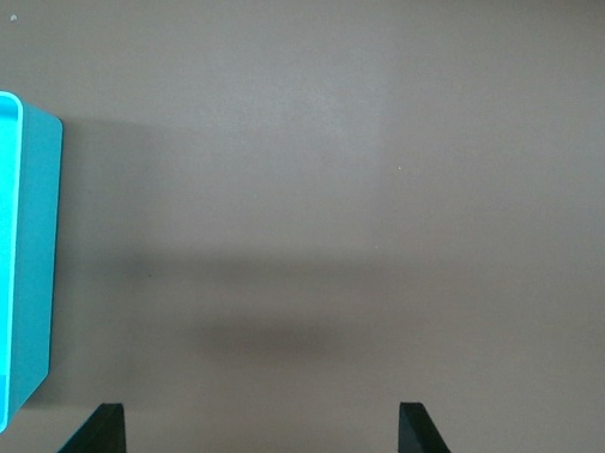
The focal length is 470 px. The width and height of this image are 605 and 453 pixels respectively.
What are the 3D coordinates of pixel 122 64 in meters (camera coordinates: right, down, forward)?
(-0.187, -0.168, 0.479)

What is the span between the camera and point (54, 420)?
532 millimetres

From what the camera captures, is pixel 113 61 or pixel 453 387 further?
pixel 453 387

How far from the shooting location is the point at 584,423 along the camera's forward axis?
1.886 feet

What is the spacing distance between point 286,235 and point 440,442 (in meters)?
0.401

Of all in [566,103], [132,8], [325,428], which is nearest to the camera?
[132,8]

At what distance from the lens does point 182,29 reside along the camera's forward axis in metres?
0.478

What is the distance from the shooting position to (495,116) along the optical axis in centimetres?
51.2

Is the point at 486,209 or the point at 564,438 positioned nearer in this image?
the point at 486,209

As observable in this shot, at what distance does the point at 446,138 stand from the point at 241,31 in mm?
246

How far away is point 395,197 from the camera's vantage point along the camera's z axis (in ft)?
1.700

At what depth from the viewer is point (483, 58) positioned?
50.1 centimetres

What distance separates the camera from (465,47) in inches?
19.63

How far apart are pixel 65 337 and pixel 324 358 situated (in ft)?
0.977

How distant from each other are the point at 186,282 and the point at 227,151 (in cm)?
15.2

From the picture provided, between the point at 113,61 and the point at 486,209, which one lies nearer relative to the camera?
the point at 113,61

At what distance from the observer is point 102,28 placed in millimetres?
473

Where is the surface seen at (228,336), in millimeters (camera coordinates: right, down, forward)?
(-86, 126, 530)

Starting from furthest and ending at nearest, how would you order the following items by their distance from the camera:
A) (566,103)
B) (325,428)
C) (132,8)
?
(325,428), (566,103), (132,8)

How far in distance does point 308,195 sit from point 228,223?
0.306 ft

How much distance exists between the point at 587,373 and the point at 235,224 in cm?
46.2

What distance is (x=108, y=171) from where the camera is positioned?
0.494 meters

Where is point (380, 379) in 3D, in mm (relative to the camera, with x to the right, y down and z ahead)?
(92, 181, 549)
